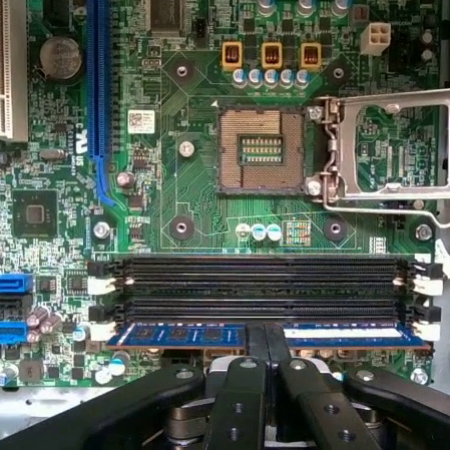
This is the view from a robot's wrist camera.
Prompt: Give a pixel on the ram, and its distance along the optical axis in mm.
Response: [184, 334], 176 millimeters

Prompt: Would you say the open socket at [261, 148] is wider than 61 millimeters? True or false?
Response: False

